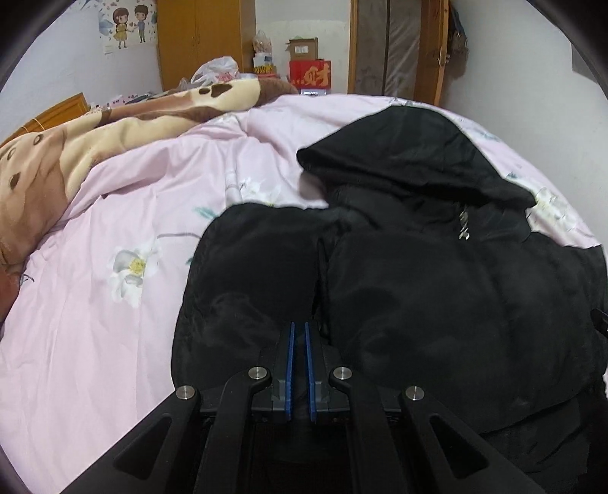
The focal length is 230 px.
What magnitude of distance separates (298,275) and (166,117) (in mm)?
626

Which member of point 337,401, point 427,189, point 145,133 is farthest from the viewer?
point 145,133

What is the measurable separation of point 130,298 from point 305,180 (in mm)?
251

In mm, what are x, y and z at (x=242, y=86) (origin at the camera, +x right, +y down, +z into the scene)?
(-190, -578, 579)

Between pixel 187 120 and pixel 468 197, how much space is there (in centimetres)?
65.3

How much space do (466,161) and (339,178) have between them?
19.5 centimetres

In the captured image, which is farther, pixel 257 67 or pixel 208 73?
pixel 257 67

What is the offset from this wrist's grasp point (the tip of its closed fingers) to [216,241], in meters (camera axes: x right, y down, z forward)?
(-0.056, -0.051, 0.016)

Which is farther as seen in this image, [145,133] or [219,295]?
[145,133]

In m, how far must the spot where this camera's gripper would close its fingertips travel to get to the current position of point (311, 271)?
0.032

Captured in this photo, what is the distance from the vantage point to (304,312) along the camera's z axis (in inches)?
4.84

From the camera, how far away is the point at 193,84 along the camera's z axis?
116.9 centimetres

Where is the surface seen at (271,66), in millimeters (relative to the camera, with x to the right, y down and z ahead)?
(-283, -1853, 1589)

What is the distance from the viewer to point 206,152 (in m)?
0.346

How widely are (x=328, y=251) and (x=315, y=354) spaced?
69mm

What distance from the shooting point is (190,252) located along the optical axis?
8.10 inches

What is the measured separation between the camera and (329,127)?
0.396 metres

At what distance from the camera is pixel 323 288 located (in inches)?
5.05

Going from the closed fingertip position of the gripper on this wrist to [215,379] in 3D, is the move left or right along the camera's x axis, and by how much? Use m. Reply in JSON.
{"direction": "left", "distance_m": 0.043}

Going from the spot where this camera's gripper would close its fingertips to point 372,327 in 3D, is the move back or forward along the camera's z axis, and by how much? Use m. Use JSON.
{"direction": "back", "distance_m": 0.021}

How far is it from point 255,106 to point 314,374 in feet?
2.708

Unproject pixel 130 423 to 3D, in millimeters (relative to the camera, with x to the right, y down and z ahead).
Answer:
(-135, 125, 115)

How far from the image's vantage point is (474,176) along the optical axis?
0.772ft

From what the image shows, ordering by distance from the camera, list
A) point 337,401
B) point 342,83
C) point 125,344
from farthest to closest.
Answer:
point 342,83, point 125,344, point 337,401

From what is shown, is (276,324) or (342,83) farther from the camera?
(342,83)

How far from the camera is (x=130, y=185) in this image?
342mm

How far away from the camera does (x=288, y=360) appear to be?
83mm
